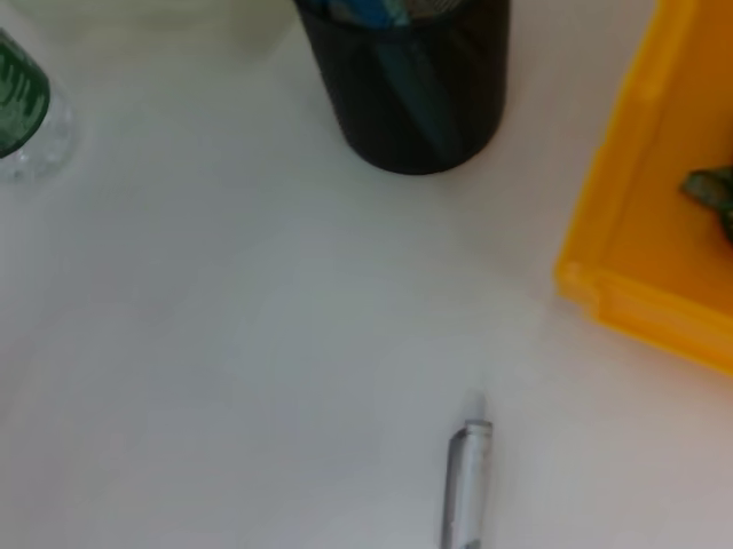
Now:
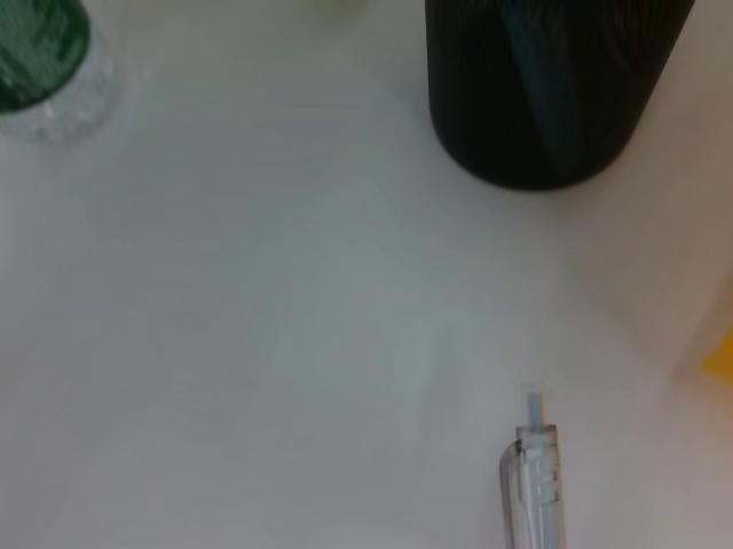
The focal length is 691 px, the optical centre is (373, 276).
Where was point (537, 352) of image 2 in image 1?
[441, 306]
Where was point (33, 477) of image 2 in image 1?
[44, 457]
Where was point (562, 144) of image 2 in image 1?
[438, 137]
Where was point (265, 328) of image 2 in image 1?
[221, 314]
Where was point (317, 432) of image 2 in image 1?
[272, 392]
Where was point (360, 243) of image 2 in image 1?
[292, 236]
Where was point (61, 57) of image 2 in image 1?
[27, 113]
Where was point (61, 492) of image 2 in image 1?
[68, 466]
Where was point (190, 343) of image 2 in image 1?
[161, 334]
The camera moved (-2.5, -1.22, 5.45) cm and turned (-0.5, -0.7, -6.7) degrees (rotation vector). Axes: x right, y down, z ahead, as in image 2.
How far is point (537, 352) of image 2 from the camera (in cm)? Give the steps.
Same point in image 1: (441, 306)
Lens distortion: small
Corrected for the turn = (441, 306) rotated by (0.5, 0.7, 6.7) degrees = (446, 308)
Parallax in x = 446 - 537 = -91 px
Pixels from centre = 446 - 373 = 73 px
Depth = (focal length × move right - pixels from centre × move ahead) / parallax = (691 × (-2.5) - 73 × 5.45) / (-91) = (-1727.5 - 397.85) / (-91) = -2125.35 / (-91) = 23.4 cm
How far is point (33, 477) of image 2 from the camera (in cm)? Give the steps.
Same point in image 1: (44, 457)
Lens distortion: small
Corrected for the turn = (44, 457) rotated by (0.5, 0.7, 6.7) degrees = (37, 411)
Parallax in y = 411 - 477 = -66 px
Pixels from centre = 411 - 276 = 135 px
Depth = (focal length × move down - pixels from centre × move ahead) / parallax = (691 × (-1.22) - 135 × 5.45) / (-66) = (-843.02 - 735.75) / (-66) = -1578.77 / (-66) = 23.9 cm
